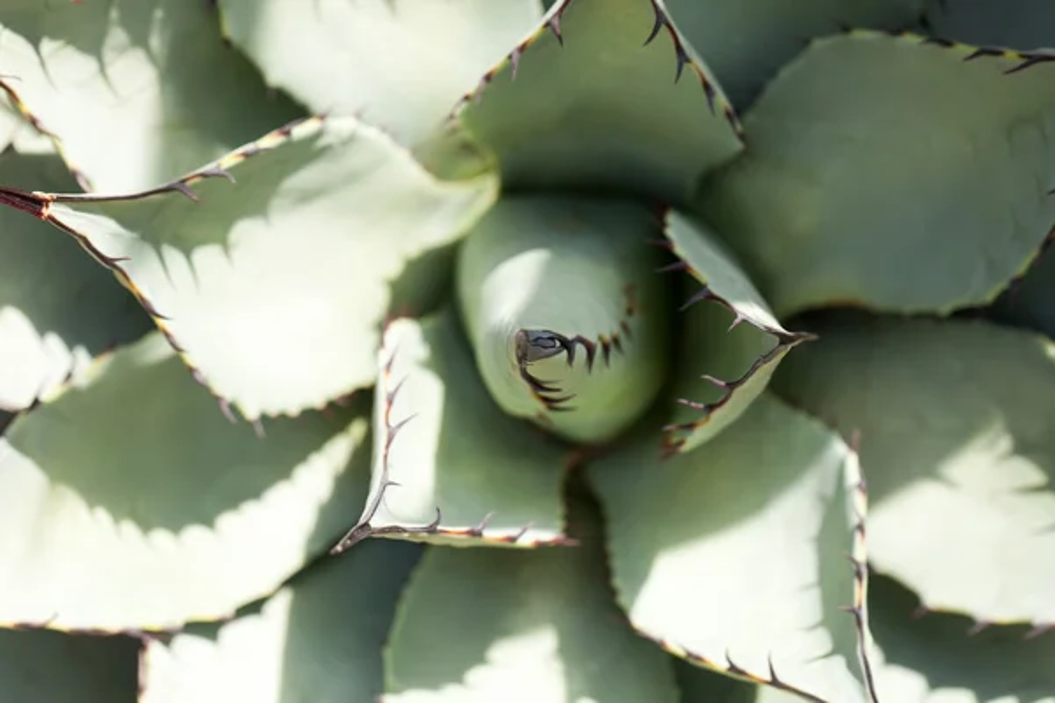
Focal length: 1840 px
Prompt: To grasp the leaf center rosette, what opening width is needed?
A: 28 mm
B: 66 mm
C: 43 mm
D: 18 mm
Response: B

